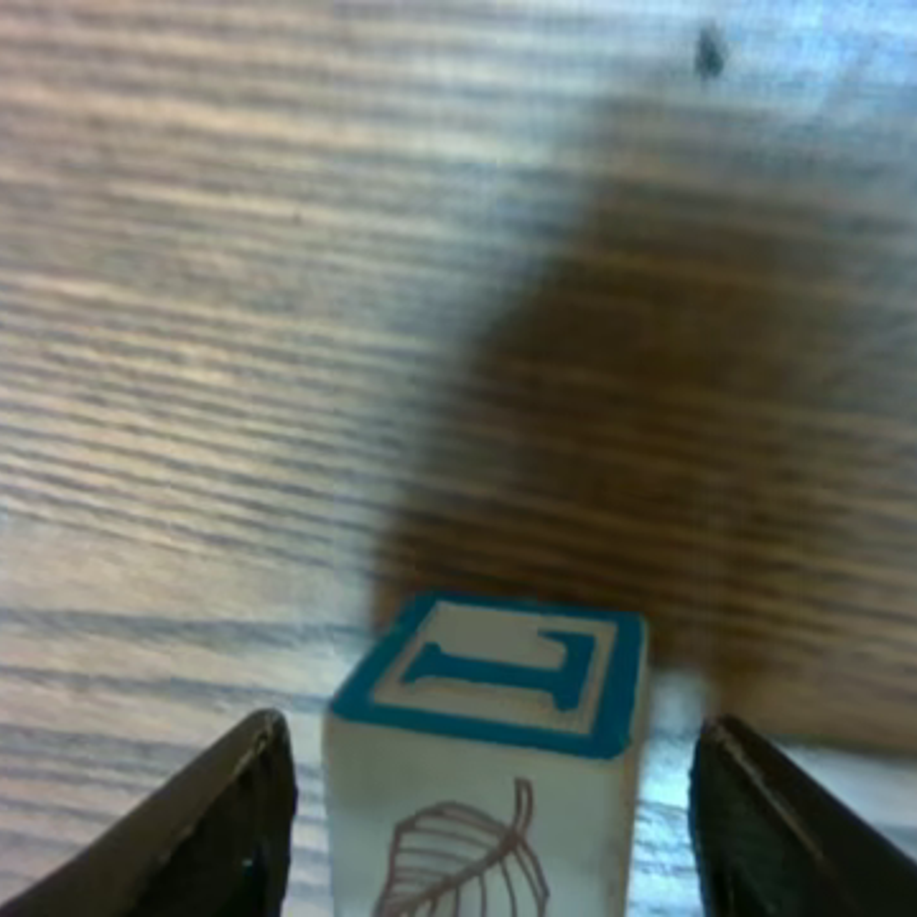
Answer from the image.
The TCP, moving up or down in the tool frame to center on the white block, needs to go 0.015 meters up.
